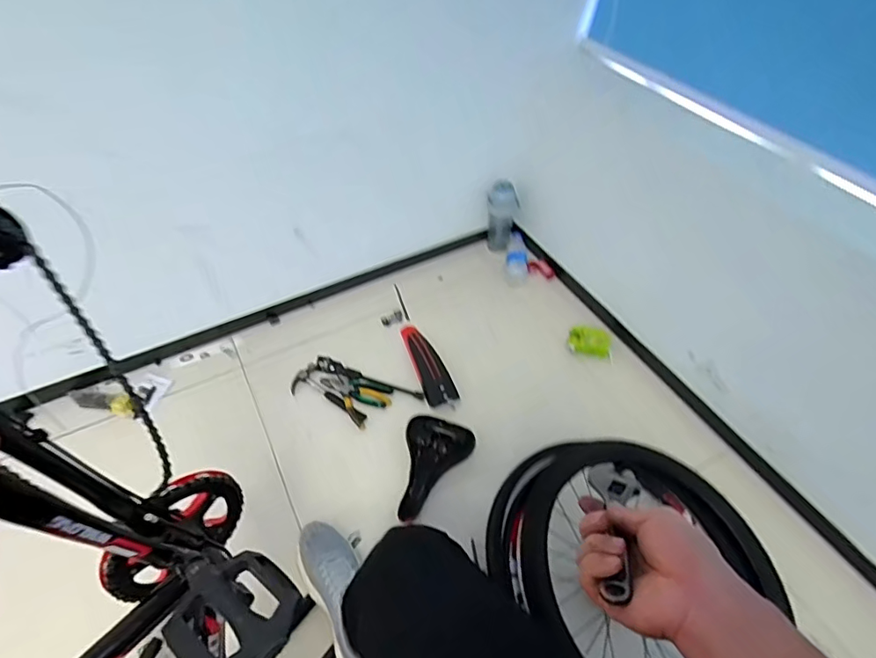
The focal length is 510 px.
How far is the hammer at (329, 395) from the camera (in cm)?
127.3
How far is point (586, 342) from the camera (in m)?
1.369
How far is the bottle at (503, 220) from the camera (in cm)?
155.3
